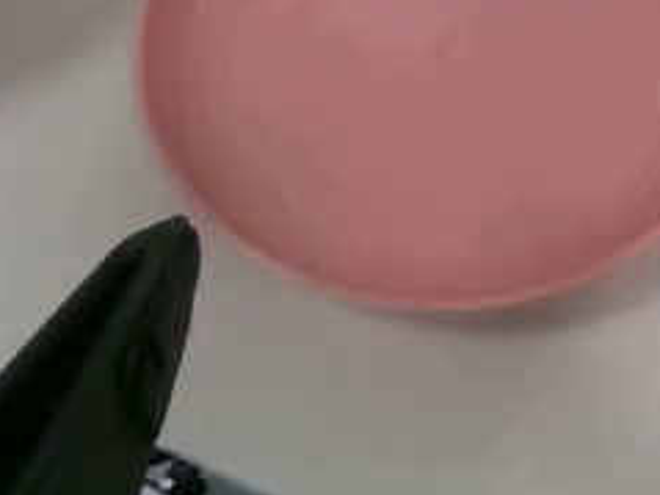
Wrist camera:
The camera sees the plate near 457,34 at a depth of 26 cm.
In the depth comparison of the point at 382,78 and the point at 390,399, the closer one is the point at 390,399.
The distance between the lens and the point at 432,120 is 25 cm.
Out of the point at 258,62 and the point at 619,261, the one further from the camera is the point at 258,62.
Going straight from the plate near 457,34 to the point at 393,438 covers 12 cm.
